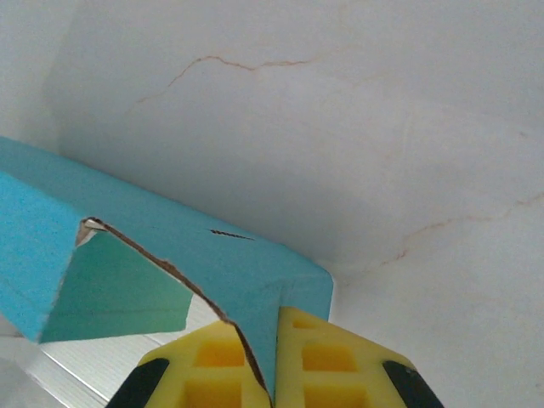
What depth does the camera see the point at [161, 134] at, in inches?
8.4 inches
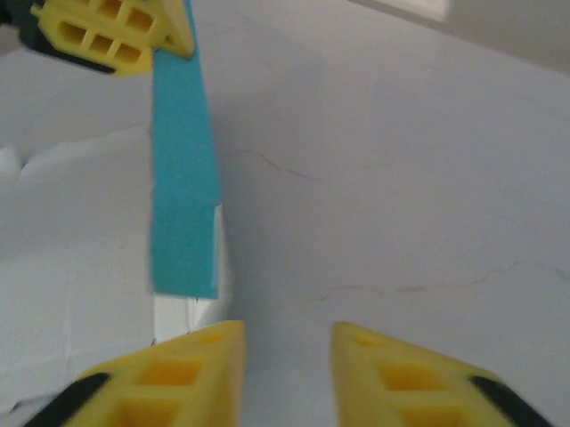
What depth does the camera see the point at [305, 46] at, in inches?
16.8 inches
